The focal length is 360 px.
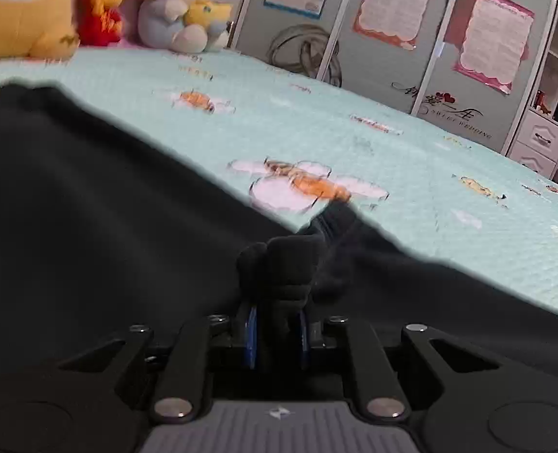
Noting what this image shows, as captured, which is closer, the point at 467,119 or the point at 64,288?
the point at 64,288

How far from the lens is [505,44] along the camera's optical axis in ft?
5.67

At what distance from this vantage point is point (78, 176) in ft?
0.62

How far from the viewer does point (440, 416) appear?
0.173 ft

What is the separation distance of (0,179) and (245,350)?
6.78 inches

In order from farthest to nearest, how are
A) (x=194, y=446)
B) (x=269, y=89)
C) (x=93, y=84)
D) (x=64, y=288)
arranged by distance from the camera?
(x=269, y=89)
(x=93, y=84)
(x=64, y=288)
(x=194, y=446)

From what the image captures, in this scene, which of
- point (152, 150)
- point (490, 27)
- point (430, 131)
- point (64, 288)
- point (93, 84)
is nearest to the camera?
point (64, 288)

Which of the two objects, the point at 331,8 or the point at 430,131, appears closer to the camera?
the point at 430,131

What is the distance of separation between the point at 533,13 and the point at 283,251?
2559mm

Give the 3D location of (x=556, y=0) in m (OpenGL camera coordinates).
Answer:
(1.792, 1.449, -1.447)

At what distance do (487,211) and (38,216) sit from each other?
59.3 centimetres

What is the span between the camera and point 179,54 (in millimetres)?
1102

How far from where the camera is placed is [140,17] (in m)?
1.11

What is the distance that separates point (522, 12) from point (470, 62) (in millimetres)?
547

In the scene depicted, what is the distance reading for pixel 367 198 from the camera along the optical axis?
40.8cm

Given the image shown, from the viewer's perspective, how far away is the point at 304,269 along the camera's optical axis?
11.5 centimetres

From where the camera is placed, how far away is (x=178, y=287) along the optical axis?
0.17 meters

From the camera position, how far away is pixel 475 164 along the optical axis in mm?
857

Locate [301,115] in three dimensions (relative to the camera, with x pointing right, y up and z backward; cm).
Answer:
(4.4, 22.3, -70.5)

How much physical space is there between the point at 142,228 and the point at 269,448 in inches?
6.46

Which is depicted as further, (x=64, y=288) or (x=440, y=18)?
(x=440, y=18)

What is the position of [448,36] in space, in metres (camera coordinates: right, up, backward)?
(1.066, 1.191, -1.856)

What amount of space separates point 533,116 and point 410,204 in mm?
2148
